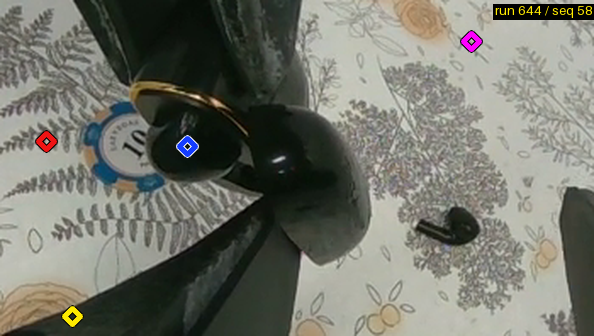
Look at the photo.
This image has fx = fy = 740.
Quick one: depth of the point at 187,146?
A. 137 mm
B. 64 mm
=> A
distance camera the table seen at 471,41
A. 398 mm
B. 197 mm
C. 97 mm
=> A
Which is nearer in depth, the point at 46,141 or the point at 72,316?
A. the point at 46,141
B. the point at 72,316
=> B
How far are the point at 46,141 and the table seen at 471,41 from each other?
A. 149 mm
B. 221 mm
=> B
